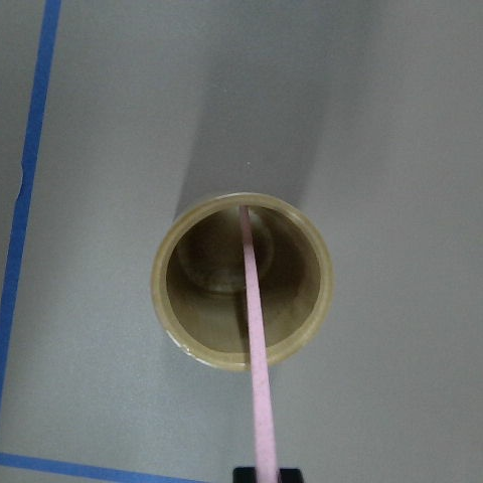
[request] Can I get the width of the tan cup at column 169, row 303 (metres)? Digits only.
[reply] 0.086
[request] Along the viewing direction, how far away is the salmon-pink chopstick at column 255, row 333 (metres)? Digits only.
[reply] 0.198
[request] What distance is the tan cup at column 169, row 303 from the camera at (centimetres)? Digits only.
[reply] 21.8
